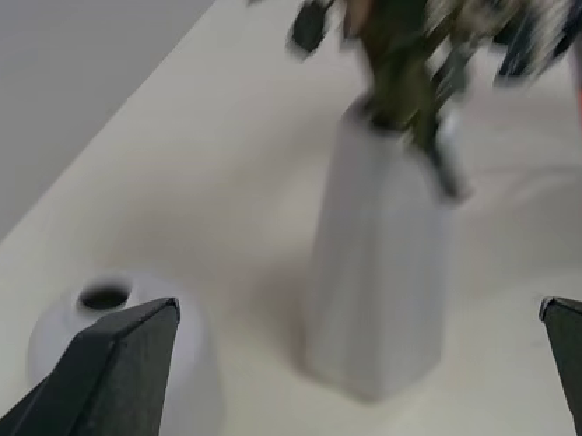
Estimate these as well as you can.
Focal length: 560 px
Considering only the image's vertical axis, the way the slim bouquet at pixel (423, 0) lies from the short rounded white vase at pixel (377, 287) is up.
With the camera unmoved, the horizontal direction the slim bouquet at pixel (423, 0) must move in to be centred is left.
